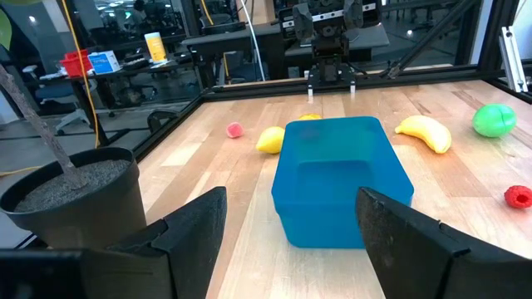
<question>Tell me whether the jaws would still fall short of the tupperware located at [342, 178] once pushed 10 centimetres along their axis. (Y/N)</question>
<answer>Y</answer>
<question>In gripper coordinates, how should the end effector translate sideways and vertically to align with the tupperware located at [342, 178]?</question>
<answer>9.1 centimetres right; 10.3 centimetres down</answer>
